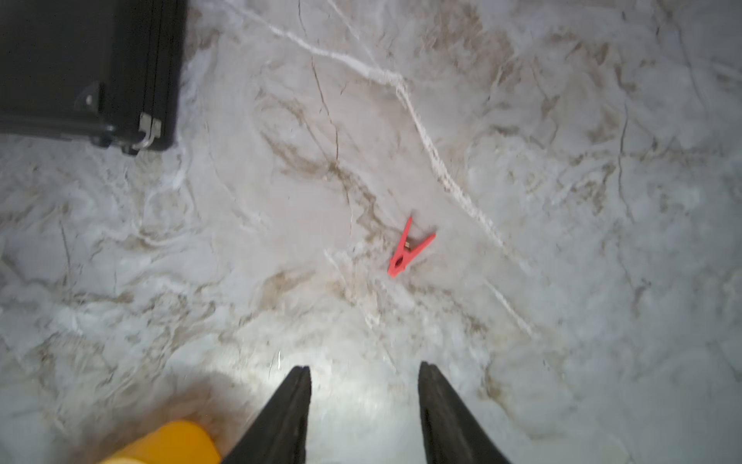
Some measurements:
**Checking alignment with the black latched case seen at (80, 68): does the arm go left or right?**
left

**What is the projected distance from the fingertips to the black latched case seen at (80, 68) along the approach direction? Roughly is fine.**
19 centimetres

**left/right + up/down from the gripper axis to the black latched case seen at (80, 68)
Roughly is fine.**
25 centimetres to the left / 10 centimetres up

